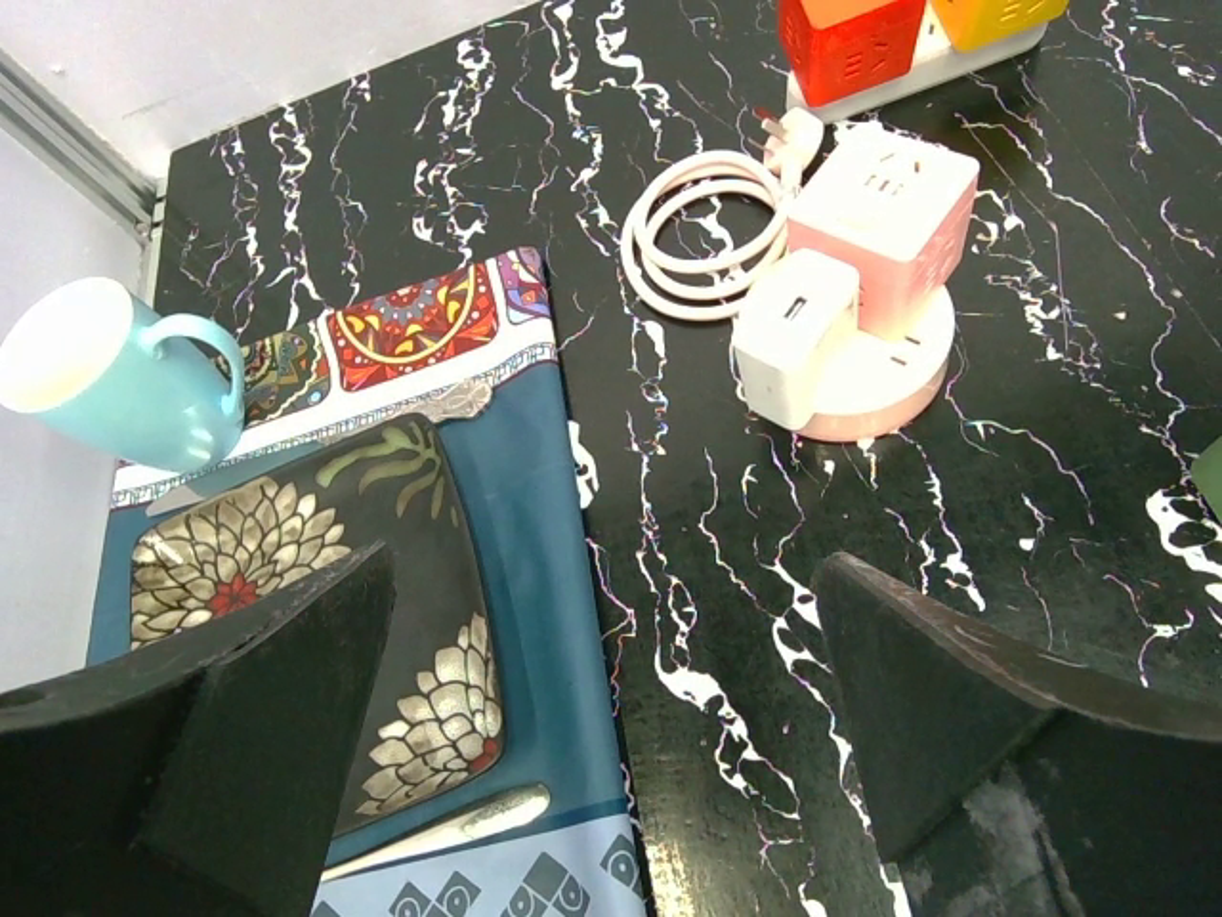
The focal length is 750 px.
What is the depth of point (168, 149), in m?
0.617
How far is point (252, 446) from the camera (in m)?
0.455
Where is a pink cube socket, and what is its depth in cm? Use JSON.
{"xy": [884, 209], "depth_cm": 30.3}
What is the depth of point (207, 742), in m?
0.080
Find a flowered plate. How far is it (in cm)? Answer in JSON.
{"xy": [379, 486], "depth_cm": 40.1}
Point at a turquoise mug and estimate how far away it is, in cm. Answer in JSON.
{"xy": [111, 373], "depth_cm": 36.9}
